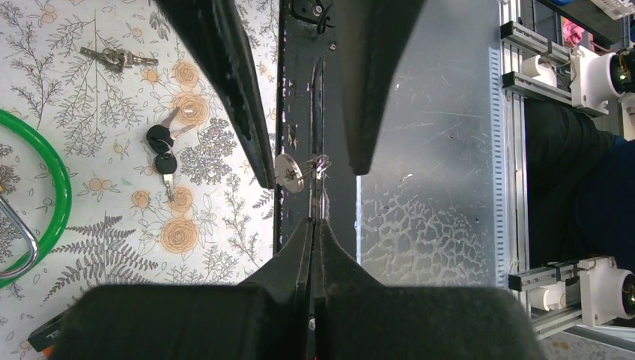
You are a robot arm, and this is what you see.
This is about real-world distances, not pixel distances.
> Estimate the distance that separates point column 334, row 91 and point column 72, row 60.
12.3 inches.
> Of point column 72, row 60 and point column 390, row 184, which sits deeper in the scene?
Point column 390, row 184.
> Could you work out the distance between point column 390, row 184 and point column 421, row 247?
4.8 inches.
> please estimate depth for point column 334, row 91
18.7 inches.
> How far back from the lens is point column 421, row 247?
21.3 inches.
